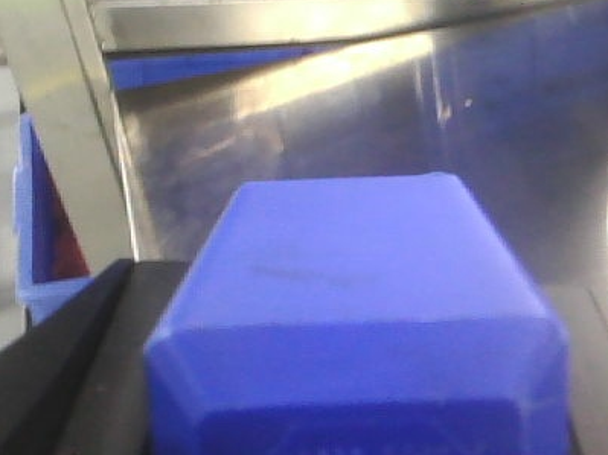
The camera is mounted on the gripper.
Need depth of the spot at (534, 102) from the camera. About 56.1 cm
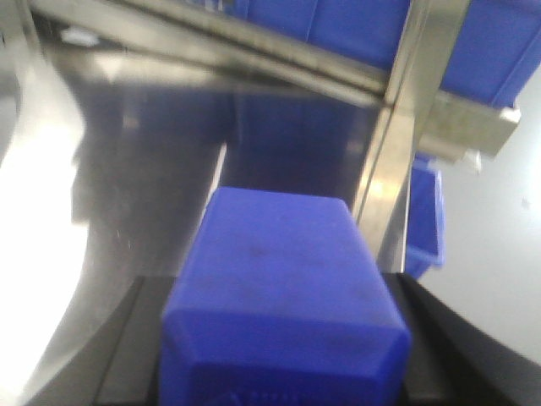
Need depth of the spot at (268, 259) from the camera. About 8.7 cm
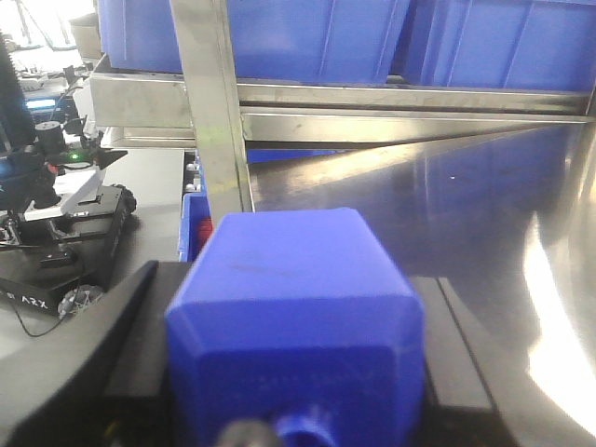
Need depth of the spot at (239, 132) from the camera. About 61.2 cm
